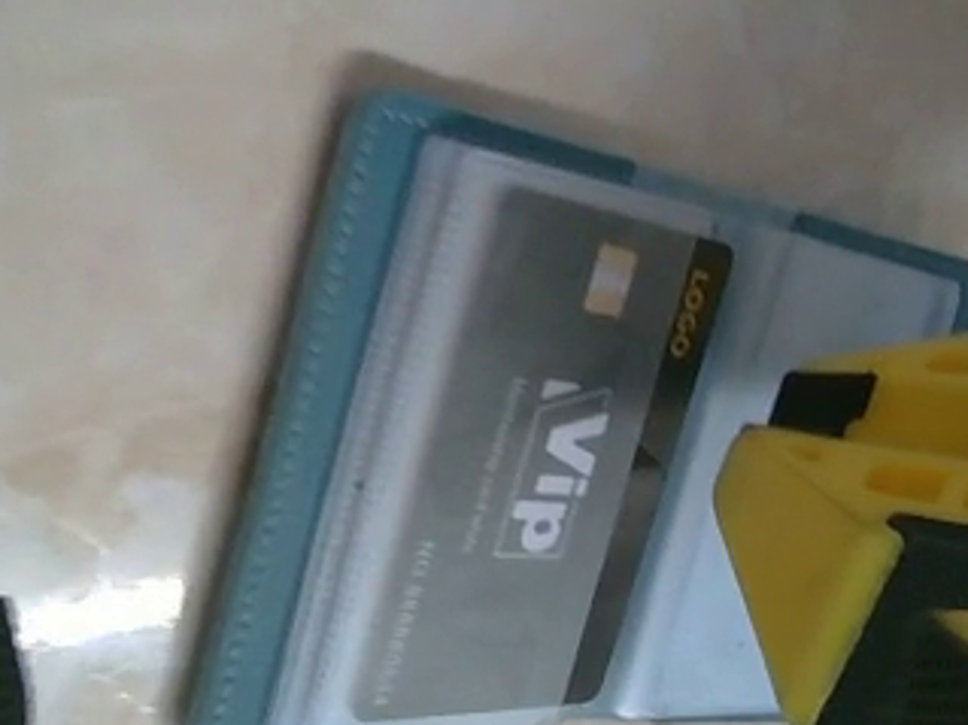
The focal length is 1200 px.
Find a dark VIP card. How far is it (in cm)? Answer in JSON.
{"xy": [584, 332], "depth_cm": 19.2}
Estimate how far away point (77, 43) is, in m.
0.15
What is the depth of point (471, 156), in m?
0.17
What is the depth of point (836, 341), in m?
0.24
